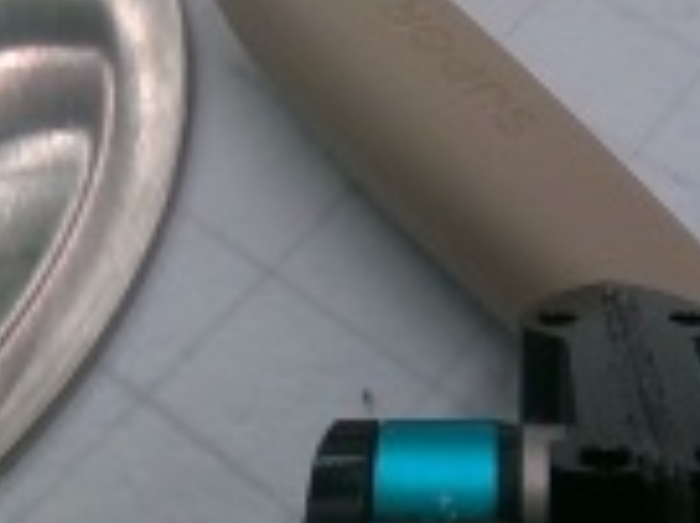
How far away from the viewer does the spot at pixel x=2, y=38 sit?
14.7 cm or so.
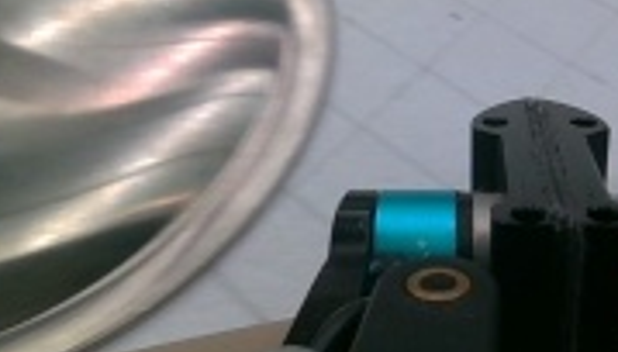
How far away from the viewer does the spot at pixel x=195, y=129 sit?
15.6 cm or so.
